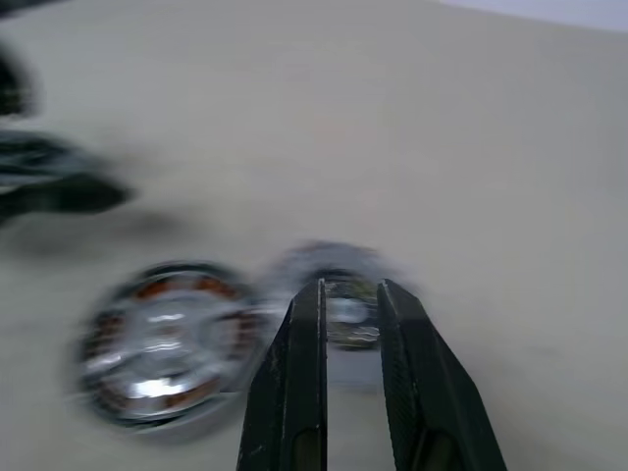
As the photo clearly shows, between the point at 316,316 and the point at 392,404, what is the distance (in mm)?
23

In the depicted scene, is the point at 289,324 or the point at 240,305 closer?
the point at 289,324

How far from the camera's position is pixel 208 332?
0.614ft

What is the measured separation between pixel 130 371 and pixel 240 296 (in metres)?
0.061

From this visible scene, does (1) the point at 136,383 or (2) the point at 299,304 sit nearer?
(2) the point at 299,304

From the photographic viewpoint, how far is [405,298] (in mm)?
87

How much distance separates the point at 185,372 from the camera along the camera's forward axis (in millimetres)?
174

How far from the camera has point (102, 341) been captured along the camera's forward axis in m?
0.185

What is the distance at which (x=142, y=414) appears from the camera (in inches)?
6.51

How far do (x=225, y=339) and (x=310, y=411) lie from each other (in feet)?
0.430

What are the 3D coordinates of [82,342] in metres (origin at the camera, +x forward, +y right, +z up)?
(0.192, -0.113, -0.054)

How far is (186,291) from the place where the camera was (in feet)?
0.667

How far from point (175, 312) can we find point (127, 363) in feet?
0.103

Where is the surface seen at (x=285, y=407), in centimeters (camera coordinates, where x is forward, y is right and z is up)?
(6.3, -0.4, -2.8)

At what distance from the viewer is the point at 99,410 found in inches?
6.71

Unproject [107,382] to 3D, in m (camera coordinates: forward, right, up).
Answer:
(0.173, -0.091, -0.066)

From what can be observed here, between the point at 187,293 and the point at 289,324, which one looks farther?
the point at 187,293

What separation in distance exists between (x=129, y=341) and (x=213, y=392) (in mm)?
50

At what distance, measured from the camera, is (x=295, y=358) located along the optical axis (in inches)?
2.77

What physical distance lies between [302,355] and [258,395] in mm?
10

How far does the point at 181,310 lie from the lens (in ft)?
0.642
